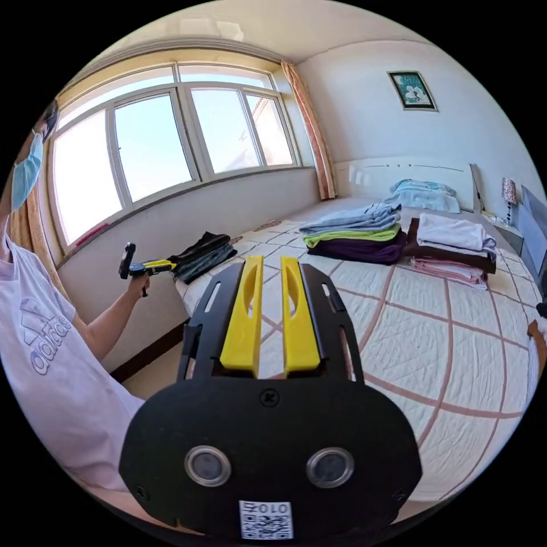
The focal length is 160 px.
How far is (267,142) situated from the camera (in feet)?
4.732

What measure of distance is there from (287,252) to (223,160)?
3.991 ft

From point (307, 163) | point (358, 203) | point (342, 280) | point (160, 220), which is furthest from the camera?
point (307, 163)

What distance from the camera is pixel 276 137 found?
150.1 cm

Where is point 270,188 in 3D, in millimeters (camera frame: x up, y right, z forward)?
(858, -17, 1400)

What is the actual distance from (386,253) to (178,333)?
5.073ft

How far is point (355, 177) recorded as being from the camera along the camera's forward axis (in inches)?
64.32

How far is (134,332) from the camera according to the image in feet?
3.238

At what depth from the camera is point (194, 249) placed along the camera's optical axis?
77.1 centimetres

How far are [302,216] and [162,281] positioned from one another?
1.288 metres

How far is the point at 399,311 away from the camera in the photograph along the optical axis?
0.284 m

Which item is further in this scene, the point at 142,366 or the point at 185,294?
the point at 142,366

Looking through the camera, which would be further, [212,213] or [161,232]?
[212,213]

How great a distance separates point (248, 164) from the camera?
137.2 cm

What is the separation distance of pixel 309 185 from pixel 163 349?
90.92 inches

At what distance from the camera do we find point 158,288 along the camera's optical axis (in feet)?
3.489

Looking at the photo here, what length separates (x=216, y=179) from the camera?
3.601ft

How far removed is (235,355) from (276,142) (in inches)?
87.39

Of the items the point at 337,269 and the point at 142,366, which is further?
the point at 142,366

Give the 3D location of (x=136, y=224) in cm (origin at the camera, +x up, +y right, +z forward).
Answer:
(37.6, -95.1, 83.5)

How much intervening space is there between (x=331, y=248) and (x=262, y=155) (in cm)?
147.9

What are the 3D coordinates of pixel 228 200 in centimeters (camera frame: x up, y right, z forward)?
(63.4, -36.0, 119.6)

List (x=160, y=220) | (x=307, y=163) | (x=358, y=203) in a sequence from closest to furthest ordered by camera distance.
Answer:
(x=160, y=220) < (x=358, y=203) < (x=307, y=163)
